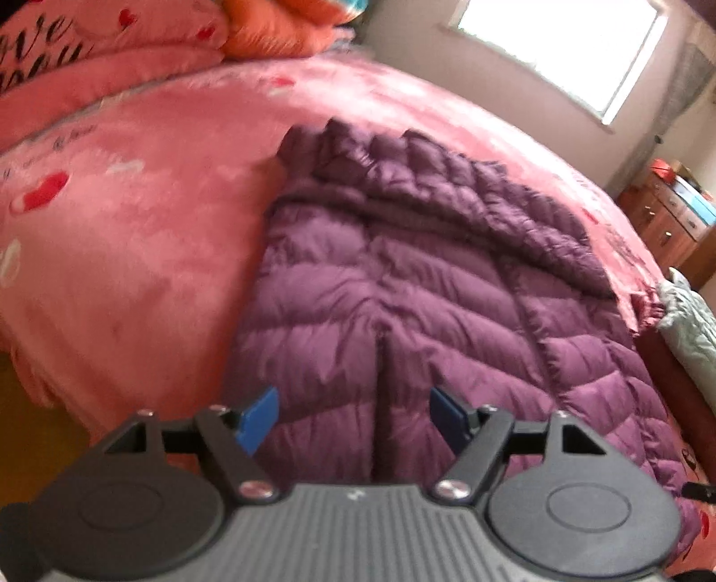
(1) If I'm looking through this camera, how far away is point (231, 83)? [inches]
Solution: 20.7 inches.
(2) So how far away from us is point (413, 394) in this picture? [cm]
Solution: 19.5 centimeters.
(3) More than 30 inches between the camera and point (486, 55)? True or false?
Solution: True.
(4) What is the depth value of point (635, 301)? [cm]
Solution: 46.2 centimeters.
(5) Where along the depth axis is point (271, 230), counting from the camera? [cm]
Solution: 25.8 centimeters.
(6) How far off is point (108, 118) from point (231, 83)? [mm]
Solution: 279 millimeters.
